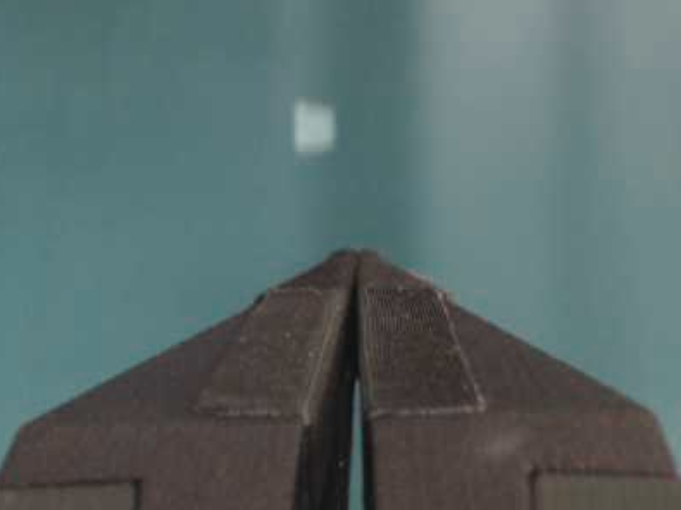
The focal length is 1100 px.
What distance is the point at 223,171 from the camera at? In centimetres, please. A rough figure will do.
34 cm
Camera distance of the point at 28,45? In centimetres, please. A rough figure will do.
34 cm
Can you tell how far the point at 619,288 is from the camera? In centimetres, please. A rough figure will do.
33 cm
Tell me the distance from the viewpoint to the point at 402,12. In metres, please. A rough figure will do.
0.35 m
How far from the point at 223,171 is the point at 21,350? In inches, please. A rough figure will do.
3 in
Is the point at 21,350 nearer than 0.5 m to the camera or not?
Yes
